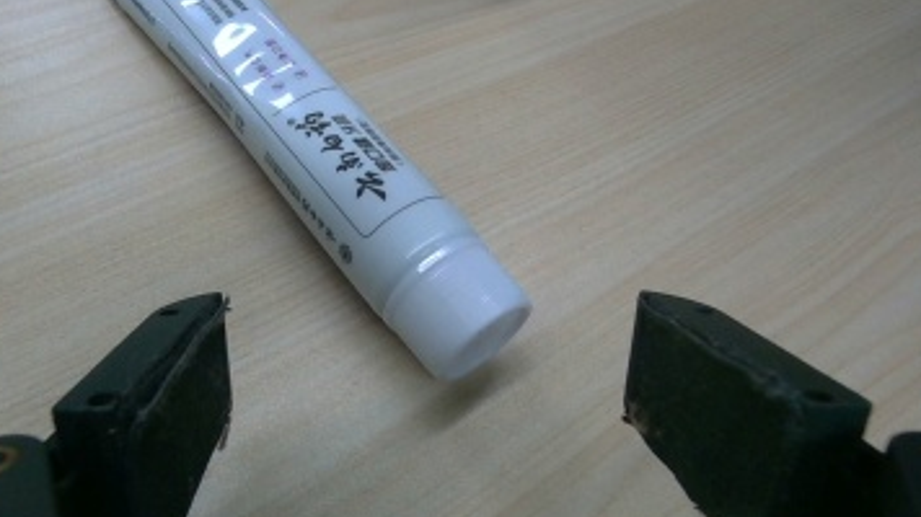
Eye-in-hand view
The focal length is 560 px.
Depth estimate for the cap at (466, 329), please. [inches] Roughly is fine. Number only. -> 5
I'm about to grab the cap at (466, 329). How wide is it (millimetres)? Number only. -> 26
